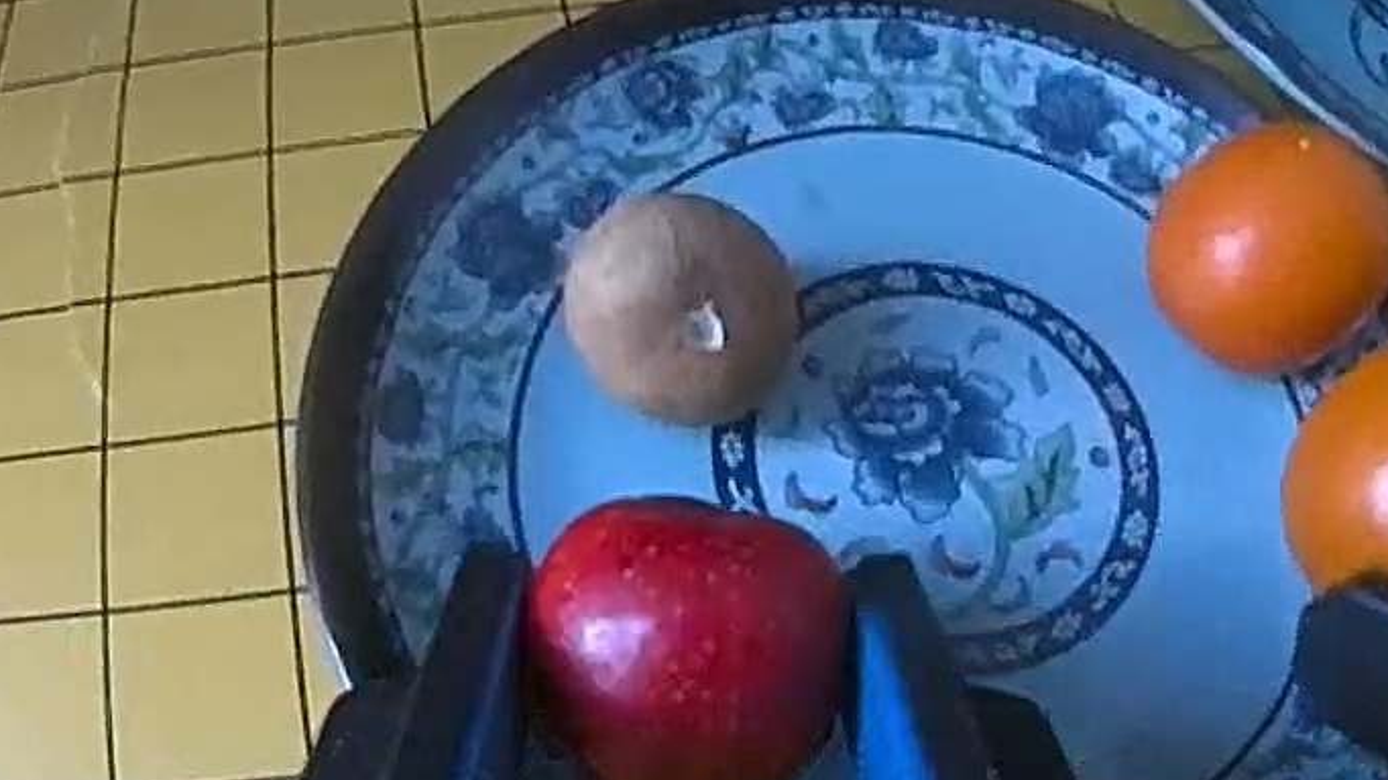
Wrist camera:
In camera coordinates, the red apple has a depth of 10.1 centimeters.
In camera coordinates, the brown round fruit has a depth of 13.1 centimeters.
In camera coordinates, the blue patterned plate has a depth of 18.0 centimeters.
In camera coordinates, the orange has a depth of 13.7 centimeters.
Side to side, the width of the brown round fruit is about 2.7 centimeters.
